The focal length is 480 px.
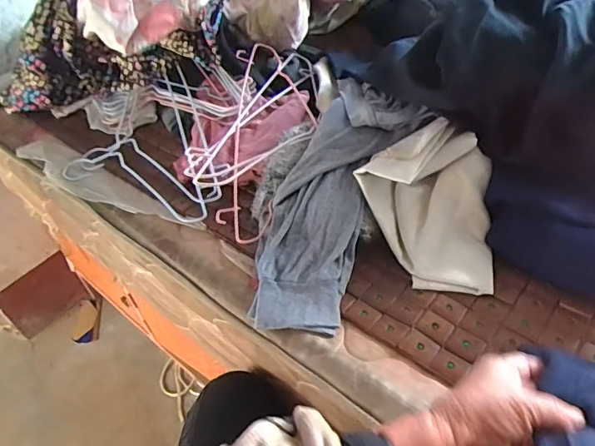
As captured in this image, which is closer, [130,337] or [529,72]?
[529,72]

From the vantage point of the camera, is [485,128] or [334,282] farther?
[485,128]

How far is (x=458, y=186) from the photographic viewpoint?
623mm

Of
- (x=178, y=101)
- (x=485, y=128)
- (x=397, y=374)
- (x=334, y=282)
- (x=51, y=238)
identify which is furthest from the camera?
(x=51, y=238)

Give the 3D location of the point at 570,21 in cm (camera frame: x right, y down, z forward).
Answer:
(33.4, -24.7, 58.6)

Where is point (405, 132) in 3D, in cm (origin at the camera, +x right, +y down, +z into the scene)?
(15.6, -13.0, 68.8)

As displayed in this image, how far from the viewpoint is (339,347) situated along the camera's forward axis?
1.755ft

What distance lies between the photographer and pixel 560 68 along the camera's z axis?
59.0 centimetres

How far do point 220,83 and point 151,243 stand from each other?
0.326 m

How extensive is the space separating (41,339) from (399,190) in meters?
1.115

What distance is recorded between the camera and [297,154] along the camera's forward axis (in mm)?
701

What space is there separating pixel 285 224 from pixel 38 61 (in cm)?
58.5

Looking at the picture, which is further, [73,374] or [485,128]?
[73,374]

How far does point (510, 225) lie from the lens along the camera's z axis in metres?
0.587

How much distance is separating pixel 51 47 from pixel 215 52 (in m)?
0.308

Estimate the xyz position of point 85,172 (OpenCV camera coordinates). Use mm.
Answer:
(-359, -85, 809)

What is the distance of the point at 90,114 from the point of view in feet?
3.063

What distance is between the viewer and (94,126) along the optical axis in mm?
916

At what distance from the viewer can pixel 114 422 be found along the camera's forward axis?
1.126m

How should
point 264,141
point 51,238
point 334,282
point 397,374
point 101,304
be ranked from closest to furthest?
point 397,374
point 334,282
point 264,141
point 51,238
point 101,304

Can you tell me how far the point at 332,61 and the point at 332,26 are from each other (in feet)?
1.040

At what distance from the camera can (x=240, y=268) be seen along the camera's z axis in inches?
24.60

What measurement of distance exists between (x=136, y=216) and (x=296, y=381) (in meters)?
0.345
